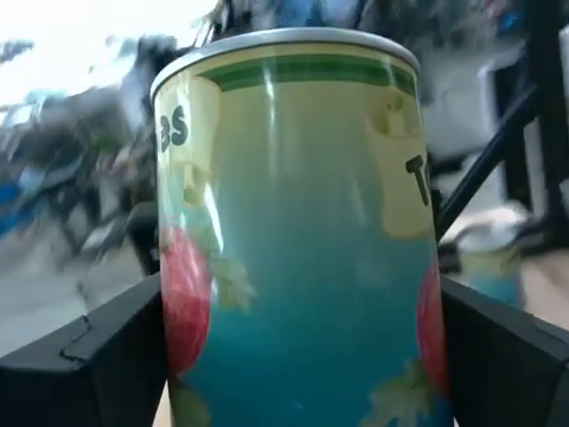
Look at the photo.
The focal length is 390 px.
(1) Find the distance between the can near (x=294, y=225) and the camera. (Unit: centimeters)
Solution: ~7.0 cm.
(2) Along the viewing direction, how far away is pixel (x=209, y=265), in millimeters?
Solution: ~73 mm.
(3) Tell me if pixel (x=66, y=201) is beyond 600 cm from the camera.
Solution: No.
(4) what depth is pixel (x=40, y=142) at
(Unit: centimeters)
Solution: ~380.4 cm.
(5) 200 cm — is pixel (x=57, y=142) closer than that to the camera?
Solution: No.
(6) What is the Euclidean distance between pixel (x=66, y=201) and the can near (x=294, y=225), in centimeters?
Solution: ~457.4 cm.
